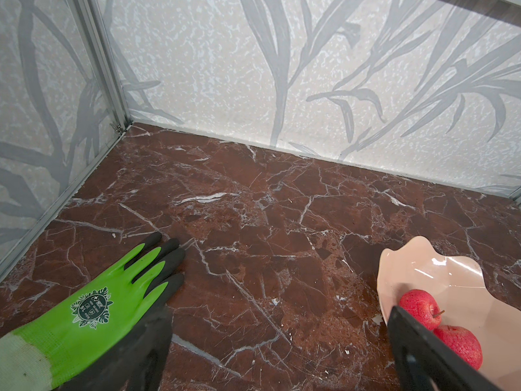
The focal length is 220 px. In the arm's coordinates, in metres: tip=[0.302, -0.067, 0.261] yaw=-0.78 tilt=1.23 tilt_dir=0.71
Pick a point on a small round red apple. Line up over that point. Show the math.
Small round red apple: at (417, 302)
Going straight down, the gripper lands at: (232, 385)
Gap right in the image ~ 0.268 m
Gap up in the image ~ 0.090 m
Image right, in the arm's axes = (cos(yaw), sin(yaw)) = (cos(-0.78), sin(-0.78)) = (0.711, -0.703)
Image up, in the arm's axes = (-sin(yaw), cos(yaw)) = (0.703, 0.711)
Move = gap right * image right + gap up * image up = 0.268 * (0.711, -0.703) + 0.090 * (0.703, 0.711) = (0.254, -0.124) m
Goal = tip + move = (0.302, -0.067) + (0.254, -0.124) = (0.556, -0.191) m
Distance to move = sqrt(0.254**2 + (-0.124)**2) = 0.283 m
Lined up to begin with (within 0.02 m)? 0.283 >= 0.02, so no
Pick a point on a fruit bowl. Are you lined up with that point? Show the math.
Fruit bowl: at (413, 267)
Going straight down, the gripper lands at: (232, 385)
Gap right in the image ~ 0.310 m
Gap up in the image ~ 0.156 m
Image right, in the arm's axes = (cos(yaw), sin(yaw)) = (cos(-0.78), sin(-0.78)) = (0.711, -0.703)
Image up, in the arm's axes = (-sin(yaw), cos(yaw)) = (0.703, 0.711)
Move = gap right * image right + gap up * image up = 0.310 * (0.711, -0.703) + 0.156 * (0.703, 0.711) = (0.330, -0.107) m
Goal = tip + move = (0.302, -0.067) + (0.330, -0.107) = (0.632, -0.174) m
Distance to move = sqrt(0.330**2 + (-0.107)**2) = 0.347 m
Lined up (within 0.02 m)? 0.347 >= 0.02, so no
